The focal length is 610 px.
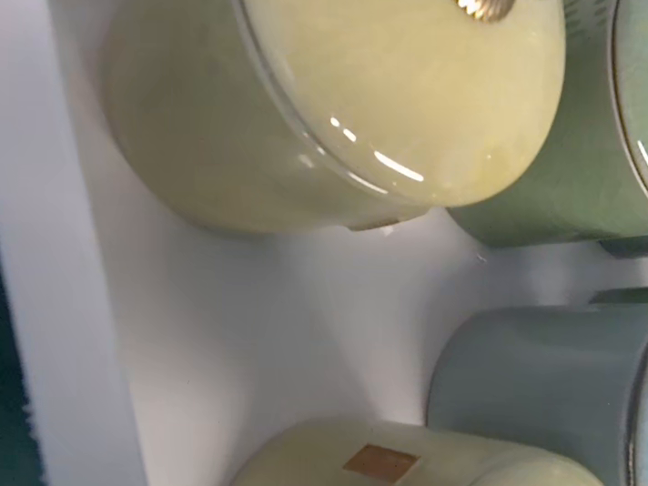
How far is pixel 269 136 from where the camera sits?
0.114m

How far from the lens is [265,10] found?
103mm

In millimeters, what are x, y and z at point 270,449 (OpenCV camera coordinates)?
(-13, 52, 170)

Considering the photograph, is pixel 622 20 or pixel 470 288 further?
pixel 470 288

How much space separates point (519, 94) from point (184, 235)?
0.095 m

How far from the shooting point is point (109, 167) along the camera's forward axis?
0.532ft

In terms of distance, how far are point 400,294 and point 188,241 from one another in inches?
2.89

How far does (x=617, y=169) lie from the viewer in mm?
158

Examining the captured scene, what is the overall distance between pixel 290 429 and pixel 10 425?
68 millimetres

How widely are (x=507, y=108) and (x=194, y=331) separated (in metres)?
0.099

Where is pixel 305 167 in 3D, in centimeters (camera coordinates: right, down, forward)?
(-0.3, -1.3, 11.3)

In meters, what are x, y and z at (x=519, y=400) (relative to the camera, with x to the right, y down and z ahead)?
(0.059, 0.044, 0.176)

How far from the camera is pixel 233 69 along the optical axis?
11.1 cm

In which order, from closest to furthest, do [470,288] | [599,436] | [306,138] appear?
1. [306,138]
2. [599,436]
3. [470,288]

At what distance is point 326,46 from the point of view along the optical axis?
10.3 cm

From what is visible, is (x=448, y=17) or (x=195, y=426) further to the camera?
(x=195, y=426)

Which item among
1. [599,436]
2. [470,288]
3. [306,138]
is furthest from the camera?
[470,288]

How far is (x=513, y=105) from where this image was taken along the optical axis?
11.6 centimetres

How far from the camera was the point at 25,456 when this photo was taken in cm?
15.4

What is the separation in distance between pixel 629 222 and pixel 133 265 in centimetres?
13.8

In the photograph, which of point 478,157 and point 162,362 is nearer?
point 478,157

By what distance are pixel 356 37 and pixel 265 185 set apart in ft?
0.118

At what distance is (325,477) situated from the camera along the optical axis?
0.146 m
